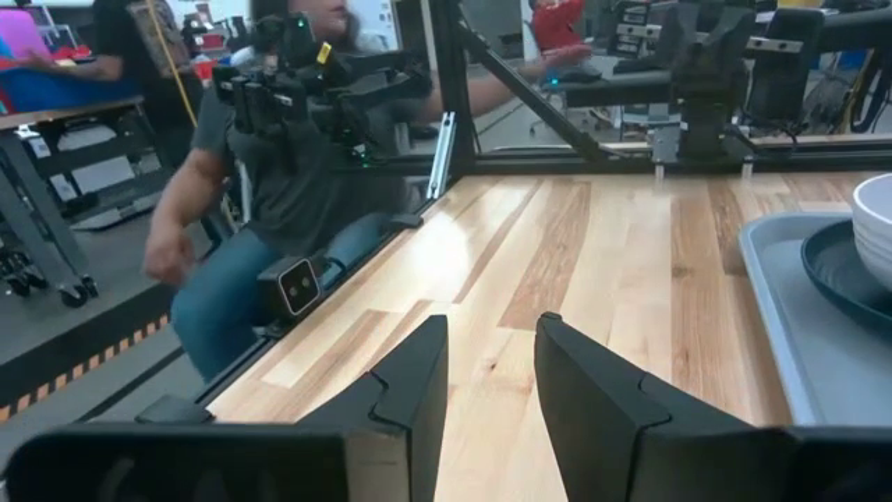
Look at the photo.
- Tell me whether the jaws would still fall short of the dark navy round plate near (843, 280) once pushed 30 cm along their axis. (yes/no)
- no
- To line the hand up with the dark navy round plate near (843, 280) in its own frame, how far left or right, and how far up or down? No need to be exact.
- right by 0.29 m; down by 0.08 m
